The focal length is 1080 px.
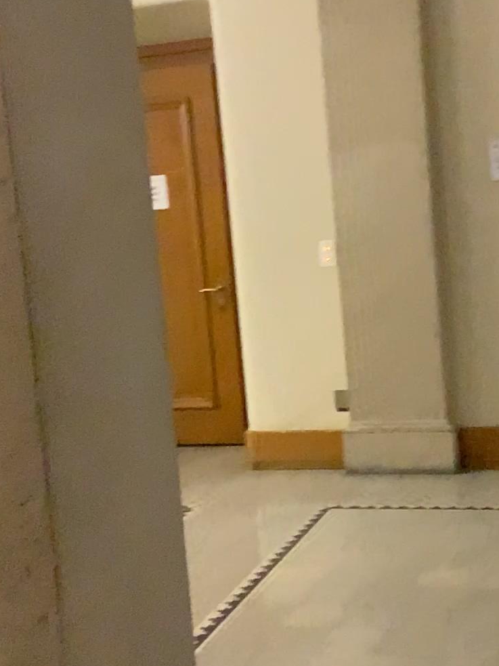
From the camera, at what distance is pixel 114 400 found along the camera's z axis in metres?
2.21

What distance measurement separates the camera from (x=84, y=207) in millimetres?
2125

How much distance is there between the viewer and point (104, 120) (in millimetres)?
2210

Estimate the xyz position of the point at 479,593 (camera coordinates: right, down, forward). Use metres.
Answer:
(0.83, 0.94, 3.83)

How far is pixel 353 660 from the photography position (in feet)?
11.1

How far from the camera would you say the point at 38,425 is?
6.43 feet

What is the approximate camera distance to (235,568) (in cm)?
435

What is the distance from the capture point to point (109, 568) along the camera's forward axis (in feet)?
7.06

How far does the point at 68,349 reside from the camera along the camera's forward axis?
2.05m

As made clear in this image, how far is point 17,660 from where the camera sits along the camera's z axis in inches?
80.0
